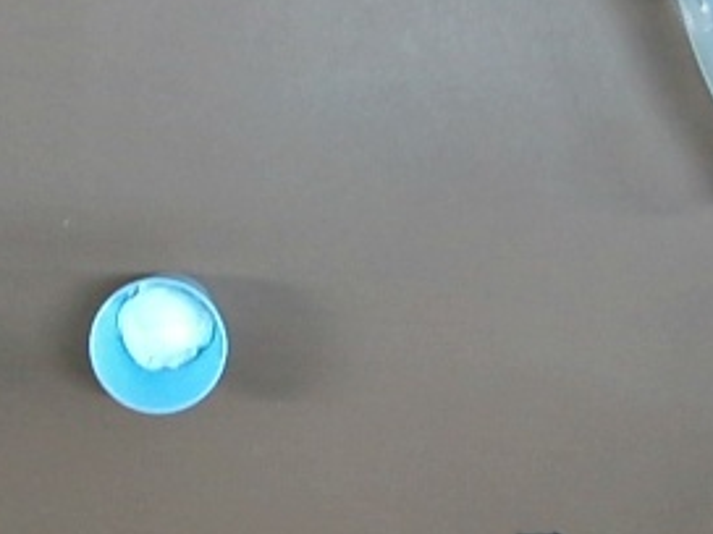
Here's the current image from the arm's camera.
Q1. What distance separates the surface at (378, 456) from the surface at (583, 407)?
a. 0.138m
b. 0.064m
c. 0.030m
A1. a. 0.138m

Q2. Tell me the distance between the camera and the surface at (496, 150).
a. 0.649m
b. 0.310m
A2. a. 0.649m

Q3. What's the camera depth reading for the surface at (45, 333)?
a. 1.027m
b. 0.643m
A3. b. 0.643m

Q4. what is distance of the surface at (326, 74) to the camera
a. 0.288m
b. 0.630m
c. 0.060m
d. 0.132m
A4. b. 0.630m

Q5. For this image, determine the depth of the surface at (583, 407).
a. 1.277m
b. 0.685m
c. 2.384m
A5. b. 0.685m

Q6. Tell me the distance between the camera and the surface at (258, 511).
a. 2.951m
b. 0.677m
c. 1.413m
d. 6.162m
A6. b. 0.677m

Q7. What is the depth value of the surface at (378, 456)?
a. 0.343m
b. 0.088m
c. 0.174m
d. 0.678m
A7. d. 0.678m

